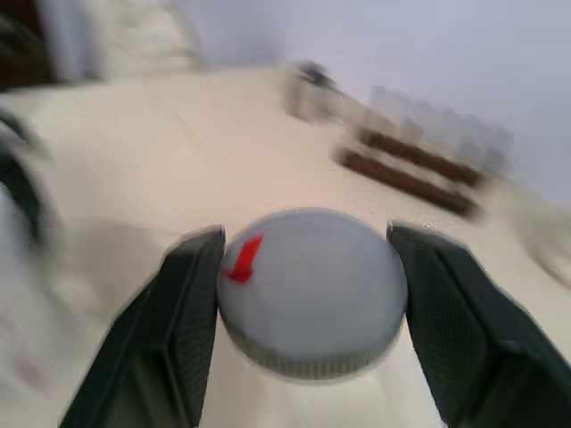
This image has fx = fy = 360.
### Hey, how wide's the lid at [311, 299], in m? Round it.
0.05 meters

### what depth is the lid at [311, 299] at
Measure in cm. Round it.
8 centimeters

